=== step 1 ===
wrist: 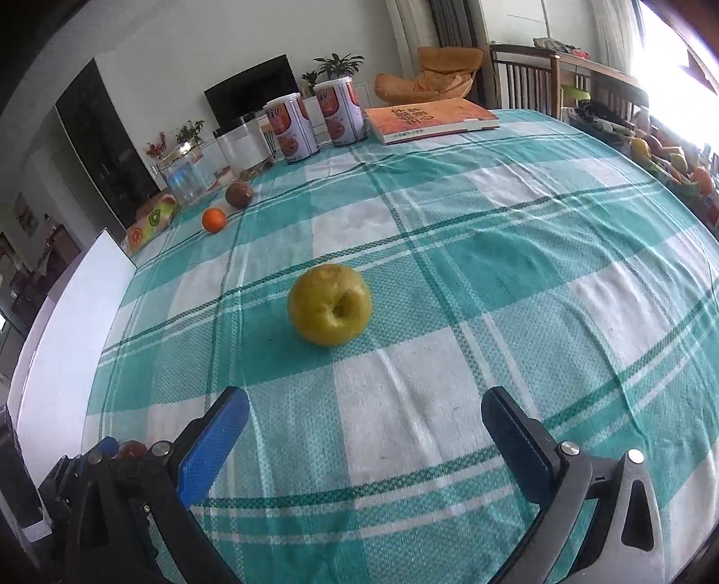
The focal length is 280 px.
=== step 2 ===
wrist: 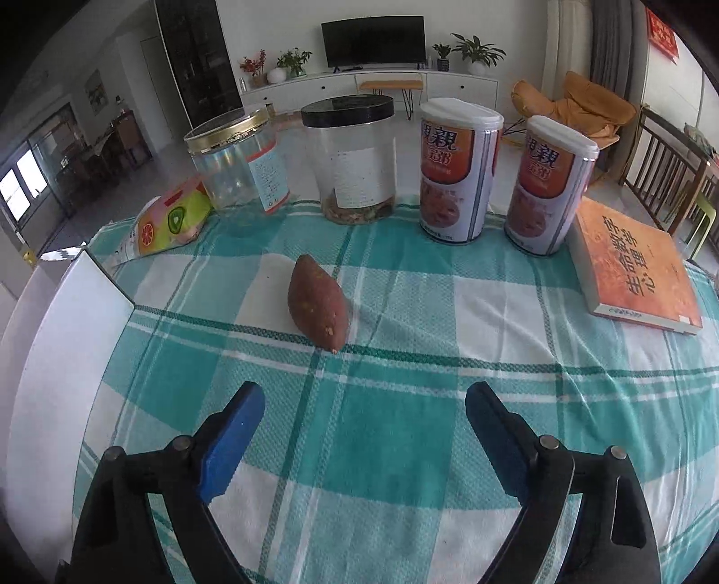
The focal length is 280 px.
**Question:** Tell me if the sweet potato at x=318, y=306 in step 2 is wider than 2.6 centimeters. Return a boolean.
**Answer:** true

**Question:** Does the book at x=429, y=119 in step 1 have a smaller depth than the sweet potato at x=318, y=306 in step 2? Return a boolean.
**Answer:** false

